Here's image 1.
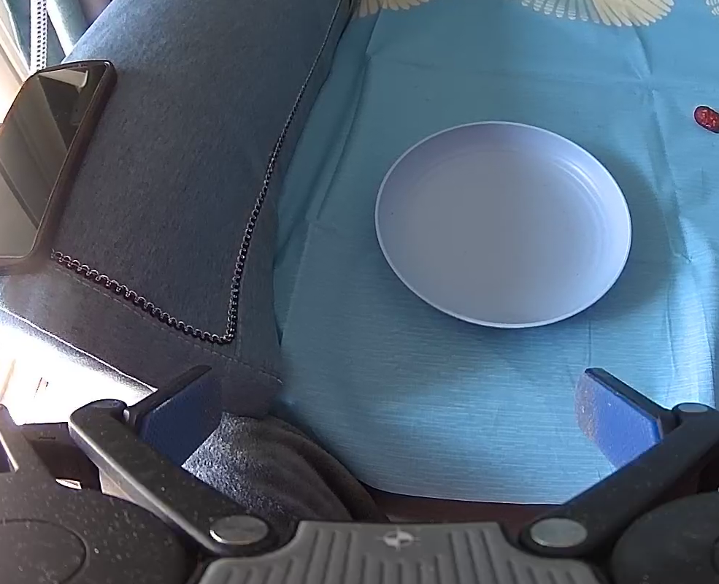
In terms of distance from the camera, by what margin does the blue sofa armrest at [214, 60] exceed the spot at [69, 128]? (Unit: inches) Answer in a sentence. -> The difference in camera distance, the blue sofa armrest at [214, 60] minus the spot at [69, 128], is 2.9 inches.
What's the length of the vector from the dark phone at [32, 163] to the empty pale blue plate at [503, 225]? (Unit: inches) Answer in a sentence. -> Between the dark phone at [32, 163] and the empty pale blue plate at [503, 225], the distance is 13.7 inches.
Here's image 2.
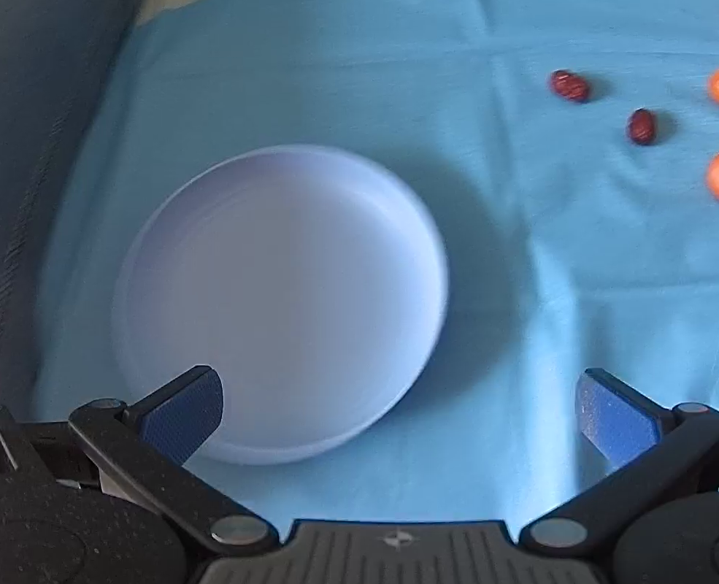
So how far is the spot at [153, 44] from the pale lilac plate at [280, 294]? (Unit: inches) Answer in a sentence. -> The direct distance between the spot at [153, 44] and the pale lilac plate at [280, 294] works out to 12.0 inches.
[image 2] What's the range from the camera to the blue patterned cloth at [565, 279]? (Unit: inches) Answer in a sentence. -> The blue patterned cloth at [565, 279] has a depth from the camera of 12.6 inches.
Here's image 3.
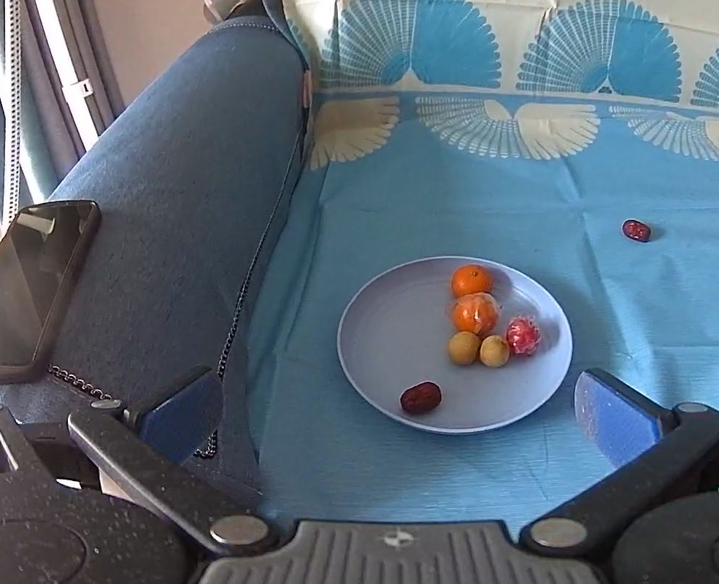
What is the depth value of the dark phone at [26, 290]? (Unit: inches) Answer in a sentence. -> From where the picture was taken, the dark phone at [26, 290] is about 12.6 inches away.
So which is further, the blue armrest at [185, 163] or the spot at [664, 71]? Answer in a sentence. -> Comparing the blue armrest at [185, 163] with the spot at [664, 71], the object at greater depth is the spot at [664, 71].
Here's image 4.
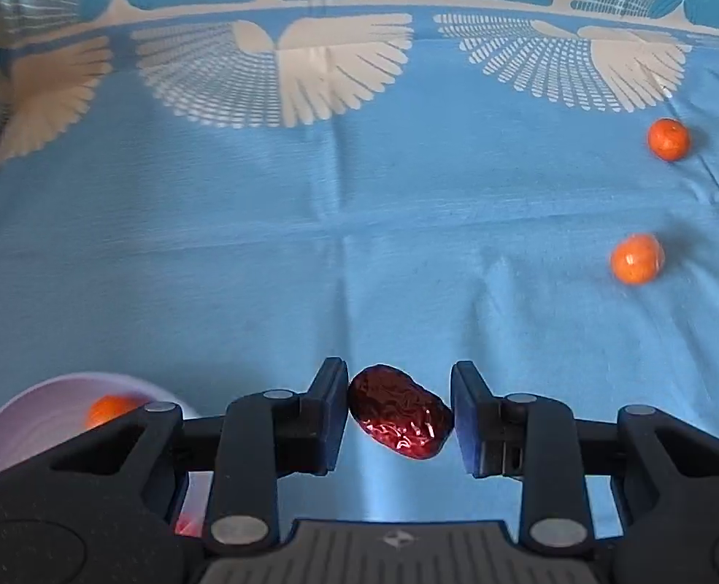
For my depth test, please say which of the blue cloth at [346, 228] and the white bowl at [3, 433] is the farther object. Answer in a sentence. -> Between the blue cloth at [346, 228] and the white bowl at [3, 433], the more distant from the lens is the blue cloth.
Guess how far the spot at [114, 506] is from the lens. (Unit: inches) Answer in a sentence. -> Relative to the camera, the spot at [114, 506] sits at a depth of 2.6 inches.
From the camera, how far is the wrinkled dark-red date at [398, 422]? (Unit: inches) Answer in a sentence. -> The picture puts the wrinkled dark-red date at [398, 422] at a depth of 5.2 inches.
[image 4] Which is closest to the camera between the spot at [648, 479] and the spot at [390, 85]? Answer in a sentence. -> Of the spot at [648, 479] and the spot at [390, 85], the one in front from the camera's view is the spot at [648, 479].
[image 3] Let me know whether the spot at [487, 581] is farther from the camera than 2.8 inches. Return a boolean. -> False
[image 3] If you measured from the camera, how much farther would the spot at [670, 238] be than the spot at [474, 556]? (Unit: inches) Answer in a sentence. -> Along the optical axis, the spot at [670, 238] is offset behind the spot at [474, 556] by 19.4 inches.
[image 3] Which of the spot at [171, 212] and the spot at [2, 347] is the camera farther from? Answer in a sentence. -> Between the spot at [171, 212] and the spot at [2, 347], the one lying at greater depth is the spot at [171, 212].
